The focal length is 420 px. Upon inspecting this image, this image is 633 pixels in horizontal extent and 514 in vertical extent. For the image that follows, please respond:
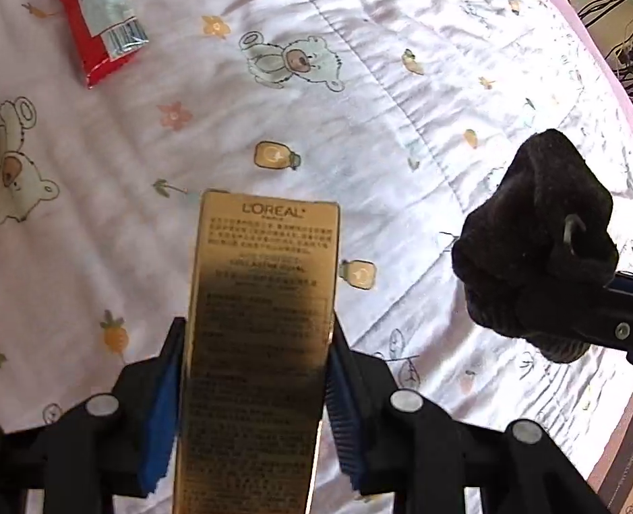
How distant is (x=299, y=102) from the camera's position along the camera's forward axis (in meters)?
0.212

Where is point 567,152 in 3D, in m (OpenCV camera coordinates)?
(0.088, -0.033, 0.120)

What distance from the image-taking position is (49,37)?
6.01 inches

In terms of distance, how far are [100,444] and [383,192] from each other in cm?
19.3

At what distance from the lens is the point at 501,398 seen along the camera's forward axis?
24.8cm

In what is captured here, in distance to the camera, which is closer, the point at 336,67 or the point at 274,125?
the point at 274,125

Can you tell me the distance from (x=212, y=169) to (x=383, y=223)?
0.096 m

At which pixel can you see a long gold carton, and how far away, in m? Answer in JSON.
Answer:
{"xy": [259, 351], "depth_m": 0.099}

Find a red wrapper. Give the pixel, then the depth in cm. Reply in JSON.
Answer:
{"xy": [94, 1], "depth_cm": 14.8}

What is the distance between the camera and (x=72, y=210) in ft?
0.513

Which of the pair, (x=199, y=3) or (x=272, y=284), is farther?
(x=199, y=3)

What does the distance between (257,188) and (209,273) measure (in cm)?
10.4

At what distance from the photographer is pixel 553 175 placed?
0.115 m

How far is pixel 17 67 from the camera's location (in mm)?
145

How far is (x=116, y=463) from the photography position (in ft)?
0.205

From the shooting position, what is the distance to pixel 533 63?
32.0 centimetres

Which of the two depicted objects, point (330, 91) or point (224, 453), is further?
point (330, 91)

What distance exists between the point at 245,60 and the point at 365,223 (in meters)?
0.109

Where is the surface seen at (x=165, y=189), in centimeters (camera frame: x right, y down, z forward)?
(-6.8, -3.0, 17.7)
